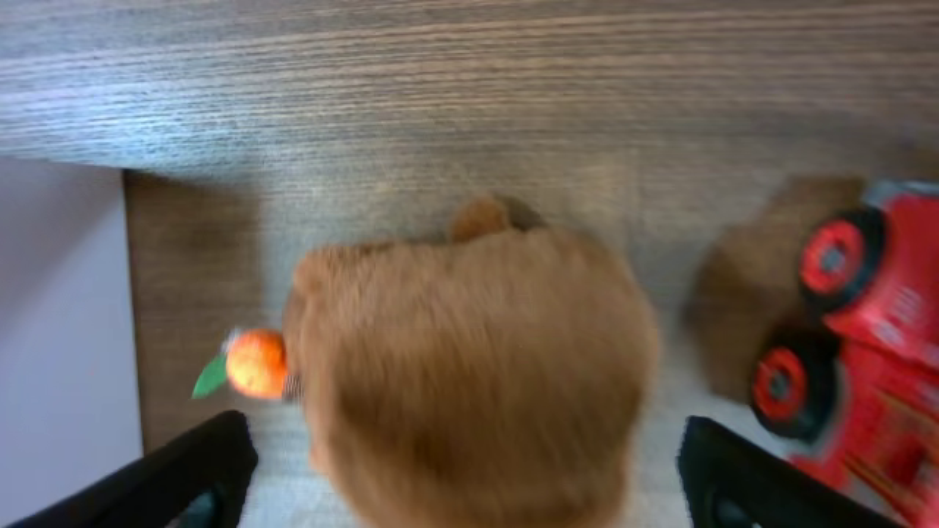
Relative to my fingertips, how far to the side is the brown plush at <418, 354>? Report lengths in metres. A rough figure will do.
From here, 0.01 metres left.

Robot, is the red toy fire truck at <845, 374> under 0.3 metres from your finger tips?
Yes

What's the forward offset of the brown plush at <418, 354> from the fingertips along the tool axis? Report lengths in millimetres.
26 millimetres from the fingertips.

